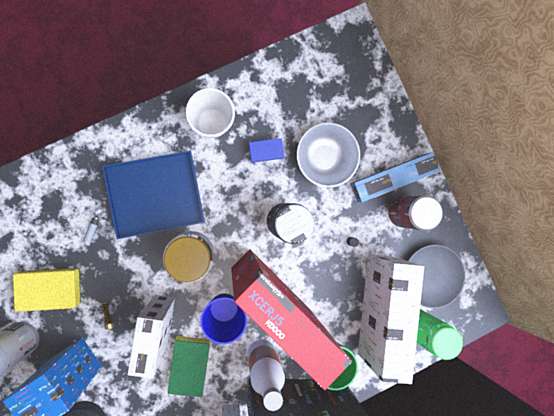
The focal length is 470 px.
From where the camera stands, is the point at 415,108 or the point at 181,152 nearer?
the point at 181,152

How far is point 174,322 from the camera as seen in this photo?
3.099 feet

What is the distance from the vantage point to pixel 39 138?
1.808 m

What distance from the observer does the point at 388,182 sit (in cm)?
95.4

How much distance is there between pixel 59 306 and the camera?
2.892ft

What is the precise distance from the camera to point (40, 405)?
725 millimetres

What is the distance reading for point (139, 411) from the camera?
939mm

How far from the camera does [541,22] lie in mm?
577

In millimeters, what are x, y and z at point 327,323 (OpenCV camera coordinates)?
(105, 242, 979)

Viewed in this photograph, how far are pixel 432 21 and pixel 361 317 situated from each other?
0.585 meters

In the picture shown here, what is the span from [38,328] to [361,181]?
0.703 m

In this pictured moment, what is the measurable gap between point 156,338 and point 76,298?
0.789 feet

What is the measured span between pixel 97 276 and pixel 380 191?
1.945ft

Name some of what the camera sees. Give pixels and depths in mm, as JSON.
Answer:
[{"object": "block", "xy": [266, 150], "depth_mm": 932}, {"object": "can", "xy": [415, 212], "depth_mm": 871}, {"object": "tray", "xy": [153, 194], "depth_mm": 935}, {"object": "jar", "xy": [438, 337], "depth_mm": 848}]

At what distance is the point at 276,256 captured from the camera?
96.6 cm

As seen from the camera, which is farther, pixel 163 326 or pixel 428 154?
pixel 428 154

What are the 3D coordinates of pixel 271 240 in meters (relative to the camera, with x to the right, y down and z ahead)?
(-0.012, 0.068, 0.965)

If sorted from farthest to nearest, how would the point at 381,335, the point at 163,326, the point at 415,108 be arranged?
the point at 415,108 → the point at 381,335 → the point at 163,326
